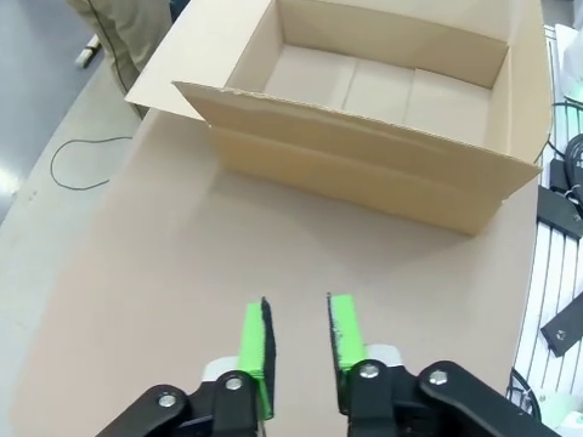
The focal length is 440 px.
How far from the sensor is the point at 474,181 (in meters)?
0.401

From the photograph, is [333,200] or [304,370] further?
[333,200]

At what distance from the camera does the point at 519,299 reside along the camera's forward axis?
500 millimetres

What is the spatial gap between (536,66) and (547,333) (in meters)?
0.426

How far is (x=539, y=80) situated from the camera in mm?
381

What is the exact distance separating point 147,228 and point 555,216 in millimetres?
666

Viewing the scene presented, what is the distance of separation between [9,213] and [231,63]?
1607mm

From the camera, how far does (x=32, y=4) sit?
2.268m

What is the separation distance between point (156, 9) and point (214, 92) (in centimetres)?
98.3

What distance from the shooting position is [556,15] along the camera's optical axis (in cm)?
190.1

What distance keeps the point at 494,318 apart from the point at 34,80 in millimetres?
2329

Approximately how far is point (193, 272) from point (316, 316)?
6.44 inches

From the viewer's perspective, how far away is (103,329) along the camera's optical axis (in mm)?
522

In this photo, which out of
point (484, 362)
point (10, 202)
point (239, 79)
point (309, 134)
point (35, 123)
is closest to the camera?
point (309, 134)

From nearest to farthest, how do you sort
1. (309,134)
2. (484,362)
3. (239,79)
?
(309,134) < (484,362) < (239,79)

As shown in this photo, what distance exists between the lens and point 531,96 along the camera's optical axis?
1.317 feet

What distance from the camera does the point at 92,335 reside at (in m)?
0.519

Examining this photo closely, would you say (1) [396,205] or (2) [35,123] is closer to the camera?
(1) [396,205]

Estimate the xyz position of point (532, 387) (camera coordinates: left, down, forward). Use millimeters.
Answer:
(-379, 266, 581)

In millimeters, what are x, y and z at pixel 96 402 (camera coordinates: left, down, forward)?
(241, 236, 484)

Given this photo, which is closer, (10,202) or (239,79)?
(239,79)

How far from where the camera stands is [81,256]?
564 millimetres

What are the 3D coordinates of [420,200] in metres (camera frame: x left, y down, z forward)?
(-0.149, -0.019, 0.491)
